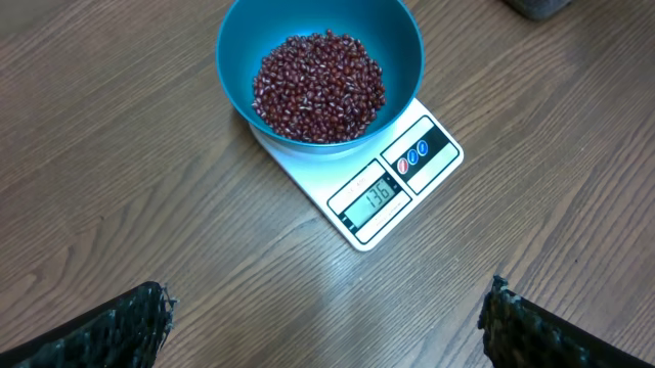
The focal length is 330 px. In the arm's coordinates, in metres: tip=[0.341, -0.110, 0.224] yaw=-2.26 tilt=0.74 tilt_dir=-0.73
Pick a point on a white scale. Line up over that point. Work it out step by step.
White scale: at (366, 183)
Spot straight below the gripper: (318, 287)
Error right in the picture ≈ 0.045 m
Error up in the picture ≈ 0.098 m
Picture right, in the arm's axes = (cos(yaw), sin(yaw)) = (cos(-2.26), sin(-2.26)) = (-0.636, -0.772)
Picture up, in the arm's axes = (-sin(yaw), cos(yaw)) = (0.772, -0.636)
Move = error right × picture right + error up × picture up = 0.045 × (-0.636, -0.772) + 0.098 × (0.772, -0.636) = (0.047, -0.097) m
Target = tip + move = (0.341, -0.110) + (0.047, -0.097) = (0.388, -0.207) m
Distance to move = √(0.047² + (-0.097)²) = 0.108 m
Lined up to begin with (within 0.02 m)? 0.108 ≥ 0.02, so no
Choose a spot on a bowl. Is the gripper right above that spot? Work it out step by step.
Bowl: at (262, 20)
Spot straight below the gripper: (318, 287)
Error right in the picture ≈ -0.056 m
Error up in the picture ≈ 0.234 m
Picture right, in the arm's axes = (cos(yaw), sin(yaw)) = (cos(-2.26), sin(-2.26)) = (-0.636, -0.772)
Picture up, in the arm's axes = (-sin(yaw), cos(yaw)) = (0.772, -0.636)
Move = error right × picture right + error up × picture up = -0.056 × (-0.636, -0.772) + 0.234 × (0.772, -0.636) = (0.216, -0.106) m
Target = tip + move = (0.341, -0.110) + (0.216, -0.106) = (0.557, -0.216) m
Distance to move = √(0.216² + (-0.106)²) = 0.241 m
Lined up (within 0.02 m)? 0.241 ≥ 0.02, so no
